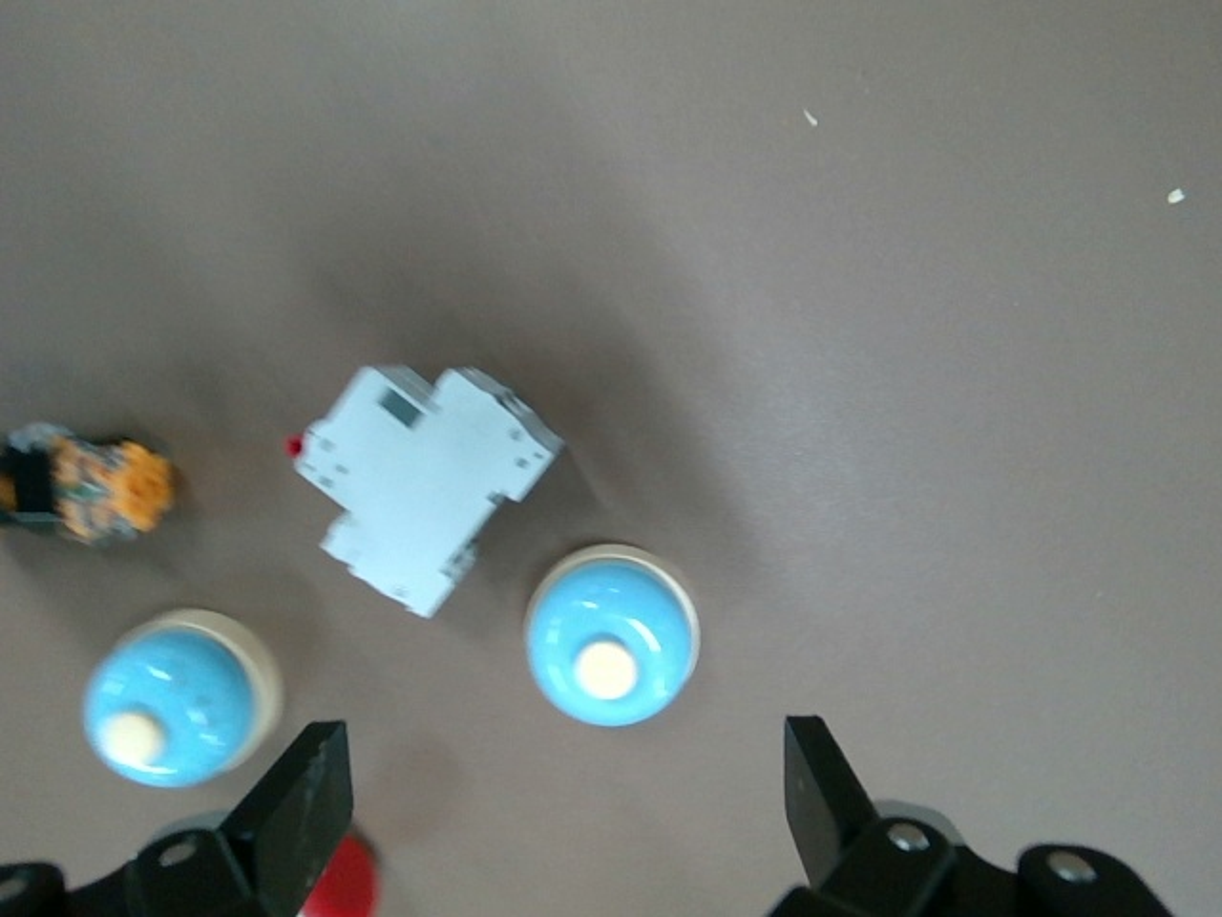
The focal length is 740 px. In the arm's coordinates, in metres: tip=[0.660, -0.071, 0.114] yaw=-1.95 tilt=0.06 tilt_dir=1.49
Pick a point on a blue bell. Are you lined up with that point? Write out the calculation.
Blue bell: at (611, 637)
Where the gripper would land: (595, 605)
Error right in the picture ≈ 0.006 m
Error up in the picture ≈ -0.009 m
Picture right, in the arm's axes = (cos(yaw), sin(yaw)) = (cos(-1.95), sin(-1.95)) = (-0.370, -0.929)
Picture up, in the arm's axes = (-sin(yaw), cos(yaw)) = (0.929, -0.370)
Move = error right · picture right + error up · picture up = 0.006 · (-0.370, -0.929) + (-0.009) · (0.929, -0.370) = (-0.011, -0.002) m
New position = tip + move = (0.660, -0.071) + (-0.011, -0.002) = (0.649, -0.073) m
Length of the move = √((-0.011)² + (-0.002)²) = 0.011 m
Lined up (within 0.02 m)? 0.011 < 0.02, so yes
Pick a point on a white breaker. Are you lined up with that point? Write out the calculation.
White breaker: at (424, 484)
Where the gripper would land: (595, 605)
Error right in the picture ≈ -0.056 m
Error up in the picture ≈ 0.042 m
Picture right, in the arm's axes = (cos(yaw), sin(yaw)) = (cos(-1.95), sin(-1.95)) = (-0.370, -0.929)
Picture up, in the arm's axes = (-sin(yaw), cos(yaw)) = (0.929, -0.370)
Move = error right · picture right + error up · picture up = -0.056 · (-0.370, -0.929) + 0.042 · (0.929, -0.370) = (0.060, 0.036) m
New position = tip + move = (0.660, -0.071) + (0.060, 0.036) = (0.720, -0.035) m
Length of the move = √(0.060² + 0.036²) = 0.070 m
Lined up (within 0.02 m)? 0.070 ≥ 0.02, so no
